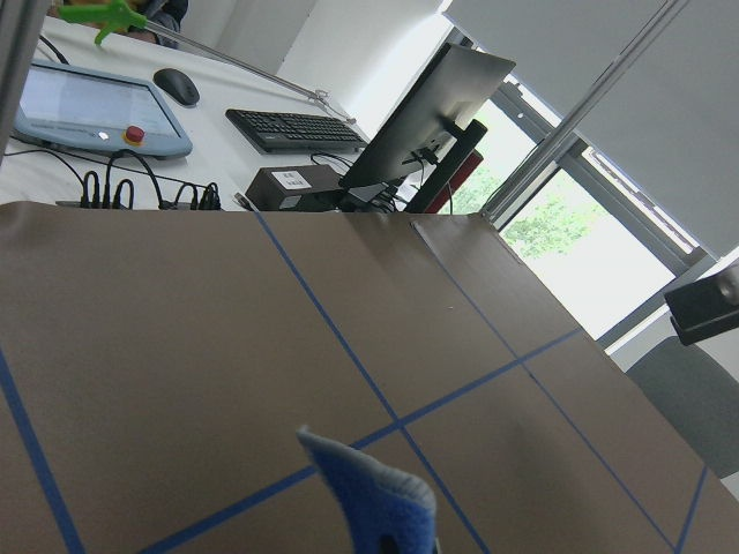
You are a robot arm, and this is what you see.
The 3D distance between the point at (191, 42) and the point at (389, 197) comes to 58.8 centimeters.
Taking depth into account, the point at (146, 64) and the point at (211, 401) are 93.9 centimeters apart.
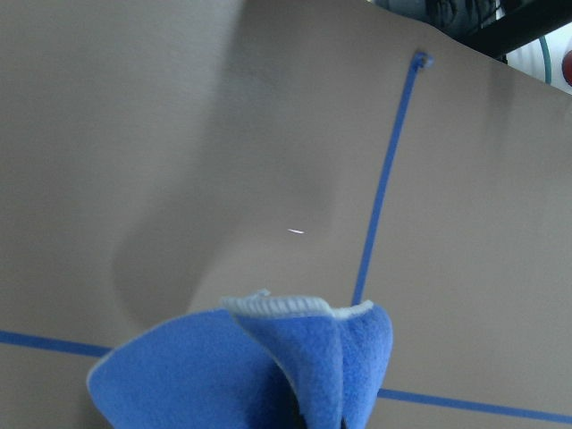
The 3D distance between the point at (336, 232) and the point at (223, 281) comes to 12.8 centimeters.
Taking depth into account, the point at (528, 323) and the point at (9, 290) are 56.4 centimeters apart.
